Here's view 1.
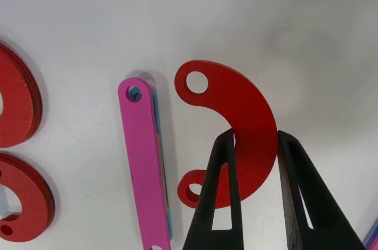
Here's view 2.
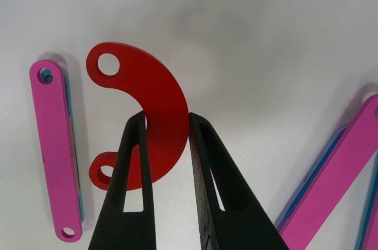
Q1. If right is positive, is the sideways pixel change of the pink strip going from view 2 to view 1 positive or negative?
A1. positive

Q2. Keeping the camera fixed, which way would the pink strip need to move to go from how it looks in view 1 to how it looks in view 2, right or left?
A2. left

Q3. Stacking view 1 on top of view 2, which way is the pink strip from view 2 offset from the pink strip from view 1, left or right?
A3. left

